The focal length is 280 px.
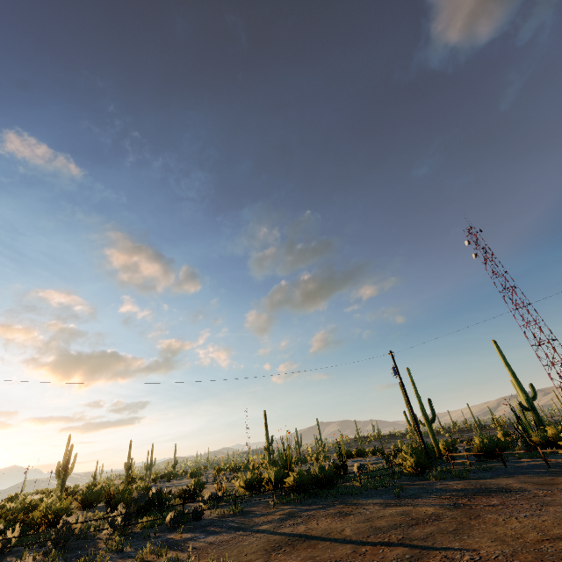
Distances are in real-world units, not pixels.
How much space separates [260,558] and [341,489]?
9.94 metres

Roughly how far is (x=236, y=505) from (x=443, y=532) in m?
11.5

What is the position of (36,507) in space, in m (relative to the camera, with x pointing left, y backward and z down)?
(22.15, -25.45, 20.48)

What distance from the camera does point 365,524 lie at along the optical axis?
9352 millimetres

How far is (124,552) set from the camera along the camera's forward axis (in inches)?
409

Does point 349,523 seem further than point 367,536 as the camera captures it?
Yes

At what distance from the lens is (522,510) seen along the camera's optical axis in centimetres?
832

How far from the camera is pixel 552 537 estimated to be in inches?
239

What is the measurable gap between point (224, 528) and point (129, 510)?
5.70 meters

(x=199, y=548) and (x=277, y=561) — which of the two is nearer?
(x=277, y=561)

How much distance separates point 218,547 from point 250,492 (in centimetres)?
1272

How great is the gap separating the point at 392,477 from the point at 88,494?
26999mm

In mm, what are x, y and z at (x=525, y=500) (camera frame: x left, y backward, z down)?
(-8254, -9484, 7395)

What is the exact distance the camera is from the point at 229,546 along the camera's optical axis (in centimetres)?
923

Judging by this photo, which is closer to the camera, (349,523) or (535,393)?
(349,523)

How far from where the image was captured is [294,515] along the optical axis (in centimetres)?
1251

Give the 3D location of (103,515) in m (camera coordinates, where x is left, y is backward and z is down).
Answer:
(12.07, -19.08, 15.95)

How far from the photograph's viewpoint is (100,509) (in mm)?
25797

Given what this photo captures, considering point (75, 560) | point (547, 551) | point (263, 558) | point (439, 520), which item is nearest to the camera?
point (547, 551)

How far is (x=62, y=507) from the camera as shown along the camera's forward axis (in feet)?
55.3

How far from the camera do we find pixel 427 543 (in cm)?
690

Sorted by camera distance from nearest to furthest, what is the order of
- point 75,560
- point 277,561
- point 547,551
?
point 547,551 < point 277,561 < point 75,560

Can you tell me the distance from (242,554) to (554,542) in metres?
7.73
